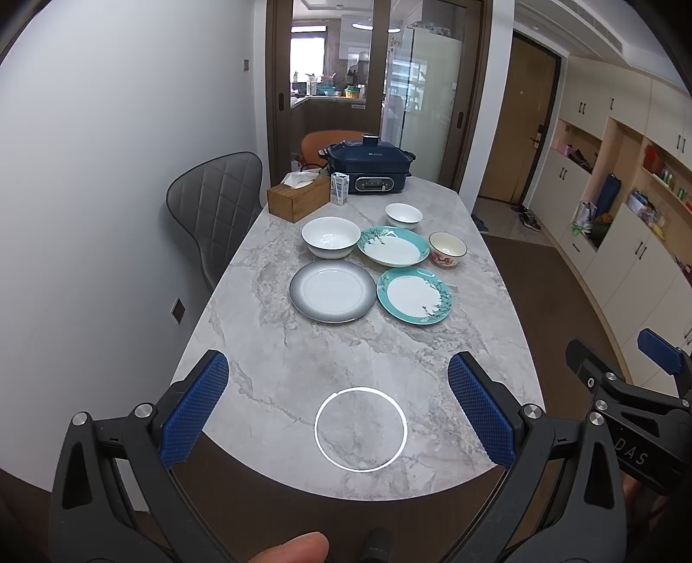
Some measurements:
The small white bowl at (403, 215) has a depth from the camera of 83 cm.
Between the grey marble table at (277, 338) and the large white bowl at (331, 237), the one closer to the camera is the grey marble table.
Looking at the teal deep dish at (392, 246) and the teal plate at (414, 296), the one further back is the teal deep dish.
The camera is separated from the grey-rimmed plate at (332, 291) by 63 cm.
The 3D distance between the small carton at (340, 187) and the wooden tissue box at (297, 198) comes to 17 cm.
The range from the camera to the small carton at (340, 187) is 89 cm.
